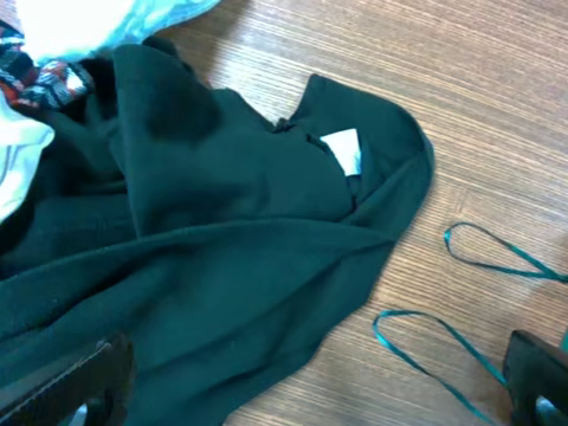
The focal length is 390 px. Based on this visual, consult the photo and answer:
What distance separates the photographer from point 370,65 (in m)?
0.267

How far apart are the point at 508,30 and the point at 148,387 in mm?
328

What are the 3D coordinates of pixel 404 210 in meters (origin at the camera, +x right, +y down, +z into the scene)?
(0.078, -0.002, 0.244)

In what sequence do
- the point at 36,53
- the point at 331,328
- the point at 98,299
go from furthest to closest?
the point at 331,328 → the point at 36,53 → the point at 98,299

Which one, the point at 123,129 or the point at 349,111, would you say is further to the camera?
the point at 349,111

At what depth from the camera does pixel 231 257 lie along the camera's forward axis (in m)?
0.198

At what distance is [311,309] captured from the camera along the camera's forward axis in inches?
9.27

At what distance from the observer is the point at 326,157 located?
8.65 inches

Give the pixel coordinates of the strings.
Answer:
(499, 253)

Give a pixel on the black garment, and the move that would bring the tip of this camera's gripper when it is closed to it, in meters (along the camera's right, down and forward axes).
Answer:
(181, 238), offset (-0.053, -0.023, 0.080)

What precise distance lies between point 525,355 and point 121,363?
3.69 inches

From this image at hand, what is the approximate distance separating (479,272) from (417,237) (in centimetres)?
4.9

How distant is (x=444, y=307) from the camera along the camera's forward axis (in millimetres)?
247

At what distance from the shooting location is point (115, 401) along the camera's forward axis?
0.299 feet

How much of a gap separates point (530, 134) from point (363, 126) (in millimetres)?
125

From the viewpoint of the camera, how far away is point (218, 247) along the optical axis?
7.53 inches

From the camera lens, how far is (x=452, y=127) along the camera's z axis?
0.260 meters

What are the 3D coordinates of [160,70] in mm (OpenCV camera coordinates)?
(-59, -69, 191)

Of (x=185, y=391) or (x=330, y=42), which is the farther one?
(x=330, y=42)
